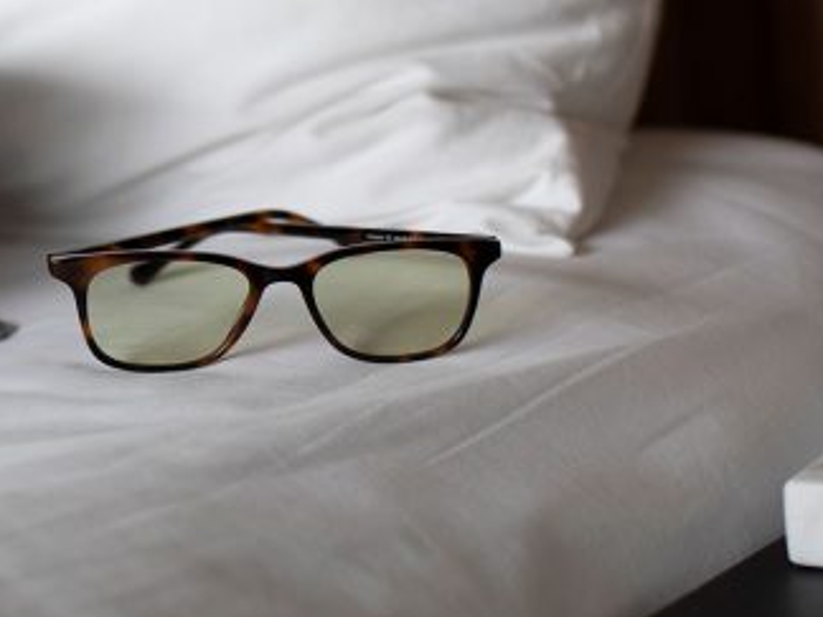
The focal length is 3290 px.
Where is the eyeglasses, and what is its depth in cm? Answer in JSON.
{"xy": [227, 293], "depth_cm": 97.7}
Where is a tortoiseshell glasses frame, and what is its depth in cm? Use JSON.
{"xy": [265, 275], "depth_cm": 96.0}
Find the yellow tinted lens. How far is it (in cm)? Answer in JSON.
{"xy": [163, 311], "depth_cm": 97.7}
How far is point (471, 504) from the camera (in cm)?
89.1
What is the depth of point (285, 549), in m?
0.856
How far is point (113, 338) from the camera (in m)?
0.976
